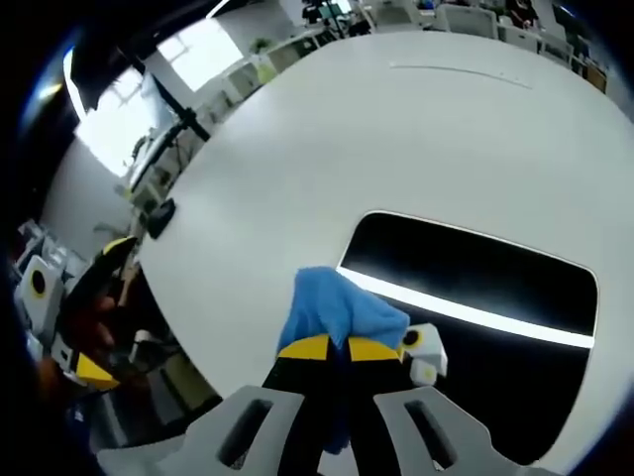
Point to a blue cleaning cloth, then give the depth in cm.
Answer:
(332, 312), 10.7 cm

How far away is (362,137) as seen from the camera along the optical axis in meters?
0.222

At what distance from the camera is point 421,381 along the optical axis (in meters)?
0.093

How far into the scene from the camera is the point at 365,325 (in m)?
0.102

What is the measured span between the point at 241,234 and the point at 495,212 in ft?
0.827

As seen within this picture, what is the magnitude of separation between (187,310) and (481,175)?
1.151ft

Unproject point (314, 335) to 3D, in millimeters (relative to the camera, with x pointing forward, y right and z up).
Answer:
(110, -7, -53)

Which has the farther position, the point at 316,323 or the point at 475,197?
the point at 475,197

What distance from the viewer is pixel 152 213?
351mm

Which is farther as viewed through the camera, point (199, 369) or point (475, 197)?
point (199, 369)

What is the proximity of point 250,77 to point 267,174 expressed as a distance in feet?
16.287

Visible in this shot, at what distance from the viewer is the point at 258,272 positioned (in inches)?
7.41

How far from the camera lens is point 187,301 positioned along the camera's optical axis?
8.37 inches

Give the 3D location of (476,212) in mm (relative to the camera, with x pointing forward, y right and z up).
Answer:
(134, 119, 23)

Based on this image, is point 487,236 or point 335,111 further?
point 335,111

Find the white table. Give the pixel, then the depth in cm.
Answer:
(396, 129), 20.8 cm

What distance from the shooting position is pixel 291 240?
0.189 m

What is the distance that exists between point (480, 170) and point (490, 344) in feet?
0.488

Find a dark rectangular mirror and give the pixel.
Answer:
(475, 297)

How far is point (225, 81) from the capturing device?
3095 mm
